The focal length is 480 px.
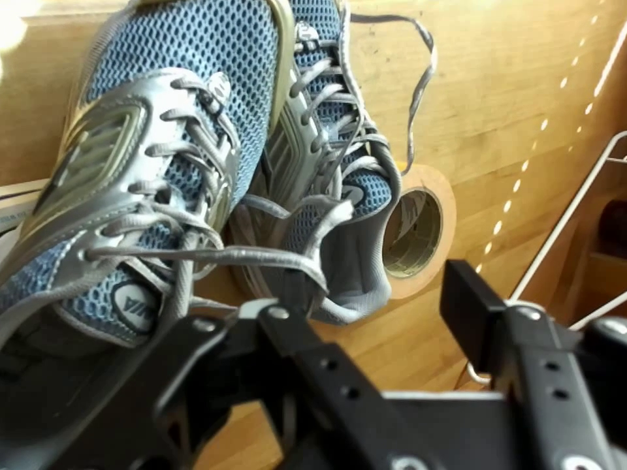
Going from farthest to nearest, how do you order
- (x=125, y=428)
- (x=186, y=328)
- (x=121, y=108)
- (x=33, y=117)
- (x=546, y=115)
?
(x=546, y=115) > (x=33, y=117) > (x=121, y=108) > (x=186, y=328) > (x=125, y=428)

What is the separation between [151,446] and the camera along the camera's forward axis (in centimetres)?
8.0

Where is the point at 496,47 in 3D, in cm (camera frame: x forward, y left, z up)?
(50.1, -18.5, 19.1)

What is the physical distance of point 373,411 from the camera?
3.22 inches

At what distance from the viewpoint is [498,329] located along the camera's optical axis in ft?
0.419

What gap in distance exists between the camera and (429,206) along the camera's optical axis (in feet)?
1.437

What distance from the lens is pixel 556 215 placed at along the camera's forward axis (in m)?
0.658

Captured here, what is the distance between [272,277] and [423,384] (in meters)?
0.325

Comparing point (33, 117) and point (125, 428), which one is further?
point (33, 117)

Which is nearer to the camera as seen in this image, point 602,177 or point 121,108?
point 121,108

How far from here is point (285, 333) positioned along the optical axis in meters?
0.114

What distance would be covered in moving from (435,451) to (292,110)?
0.689 feet

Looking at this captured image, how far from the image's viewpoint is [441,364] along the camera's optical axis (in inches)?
22.63

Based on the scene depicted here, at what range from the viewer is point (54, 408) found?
0.167m

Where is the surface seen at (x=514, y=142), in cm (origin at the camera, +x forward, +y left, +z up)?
(56.0, -22.8, 10.5)

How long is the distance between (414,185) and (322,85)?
0.164 m

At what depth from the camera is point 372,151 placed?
280 millimetres

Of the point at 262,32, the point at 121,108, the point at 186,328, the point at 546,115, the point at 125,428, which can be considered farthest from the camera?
the point at 546,115

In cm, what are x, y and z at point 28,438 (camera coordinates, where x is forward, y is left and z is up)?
(16.3, 10.1, -7.2)

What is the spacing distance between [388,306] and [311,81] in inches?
11.40

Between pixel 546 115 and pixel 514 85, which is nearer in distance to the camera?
pixel 514 85

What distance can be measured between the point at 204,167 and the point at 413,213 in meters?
0.300

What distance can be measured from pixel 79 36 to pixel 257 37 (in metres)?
0.128
